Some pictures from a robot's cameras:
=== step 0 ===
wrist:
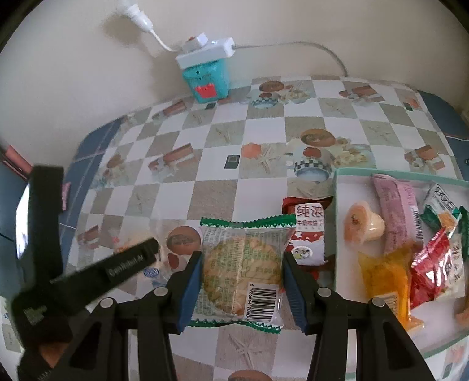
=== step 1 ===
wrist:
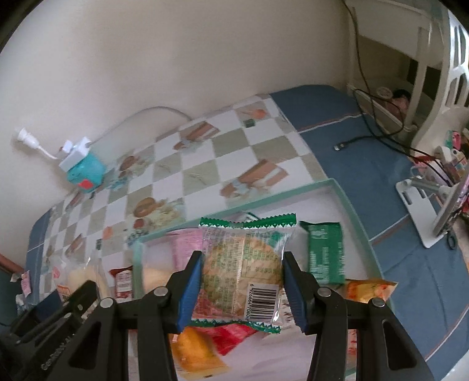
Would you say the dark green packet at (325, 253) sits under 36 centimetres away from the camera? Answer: Yes.
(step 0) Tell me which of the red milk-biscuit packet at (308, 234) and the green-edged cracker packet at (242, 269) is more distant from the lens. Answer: The red milk-biscuit packet is deeper.
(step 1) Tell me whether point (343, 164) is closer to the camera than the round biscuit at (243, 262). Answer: No.
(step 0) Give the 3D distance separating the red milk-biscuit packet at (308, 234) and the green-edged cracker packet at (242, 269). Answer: The distance is about 9.8 centimetres.
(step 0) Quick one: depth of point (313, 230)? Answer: That's 17.6 centimetres.
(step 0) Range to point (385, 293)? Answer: Around 10.8 centimetres.
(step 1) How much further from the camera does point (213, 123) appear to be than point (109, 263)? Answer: Just about 12.6 centimetres.
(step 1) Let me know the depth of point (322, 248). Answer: 18.1 centimetres or so.
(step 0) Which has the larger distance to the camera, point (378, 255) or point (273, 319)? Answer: It's point (378, 255).
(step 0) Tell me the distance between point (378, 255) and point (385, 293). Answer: That's roughly 5.2 centimetres.
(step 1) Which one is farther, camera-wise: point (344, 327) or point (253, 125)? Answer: Point (253, 125).
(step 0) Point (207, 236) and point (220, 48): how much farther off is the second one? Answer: 15.0 centimetres.
